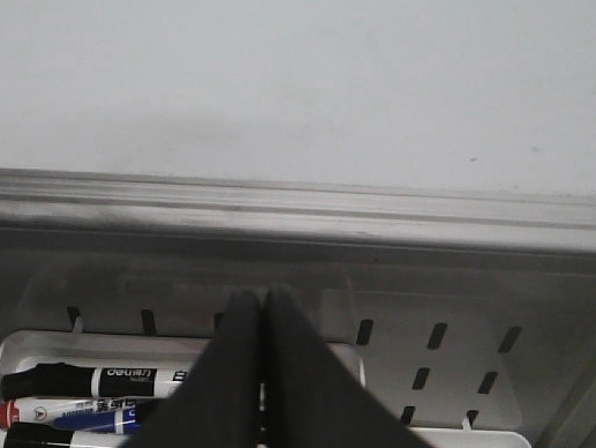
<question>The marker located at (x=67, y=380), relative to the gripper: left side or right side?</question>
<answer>left</answer>
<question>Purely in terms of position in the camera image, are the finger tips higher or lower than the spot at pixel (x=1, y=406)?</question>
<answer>higher</answer>
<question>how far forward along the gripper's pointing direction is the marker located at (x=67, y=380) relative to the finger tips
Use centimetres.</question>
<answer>14.8 centimetres</answer>
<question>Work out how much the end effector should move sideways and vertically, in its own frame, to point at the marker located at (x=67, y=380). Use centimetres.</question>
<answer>10.4 centimetres left and 13.6 centimetres down</answer>
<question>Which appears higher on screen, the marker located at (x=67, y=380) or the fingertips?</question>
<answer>the fingertips</answer>
